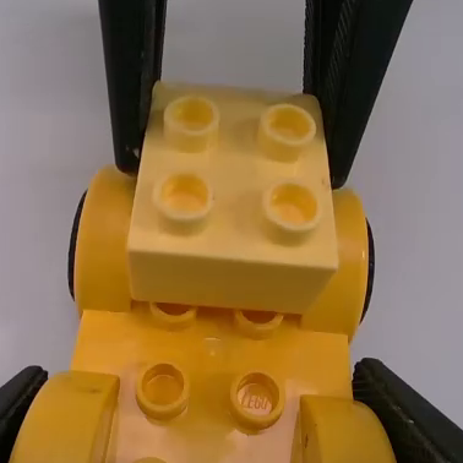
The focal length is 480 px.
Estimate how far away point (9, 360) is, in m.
0.107
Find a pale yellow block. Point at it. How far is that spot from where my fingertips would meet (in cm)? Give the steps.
Where the fingertips would meet: pixel (199, 391), depth ≈ 9.5 cm
Pale yellow block: pixel (233, 277), depth ≈ 7.5 cm
Forward = object depth - fingertip depth = 7.5 - 9.5 = -2.0 cm
Right of the fingertips ≈ 0.5 cm
Down from the fingertips ≈ -2.5 cm
Straight-line distance = √(forward² + right² + down²) = √((-2.0)² + 0.5² + (-2.5)²) = 3.2 cm
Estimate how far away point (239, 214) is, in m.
0.076
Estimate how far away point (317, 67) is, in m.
0.101
